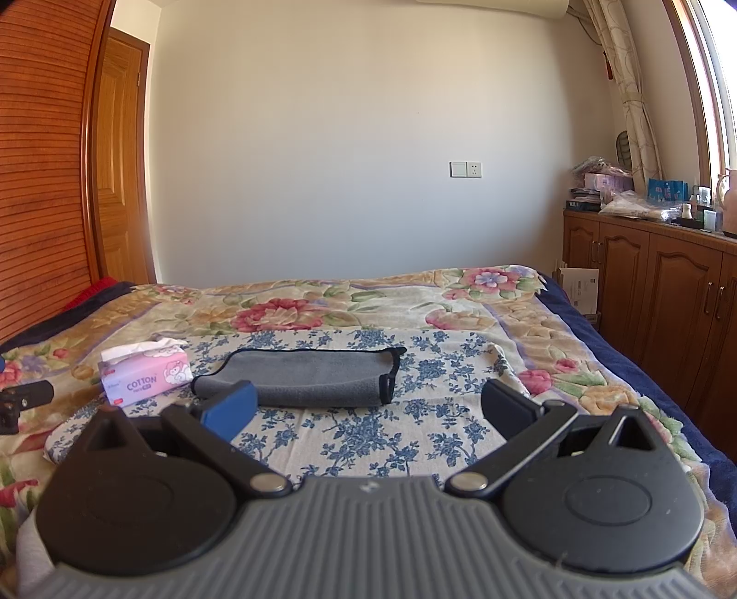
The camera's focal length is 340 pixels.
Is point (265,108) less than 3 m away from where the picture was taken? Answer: Yes.
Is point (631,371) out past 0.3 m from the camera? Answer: Yes.
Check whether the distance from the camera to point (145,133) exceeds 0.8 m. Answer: Yes.
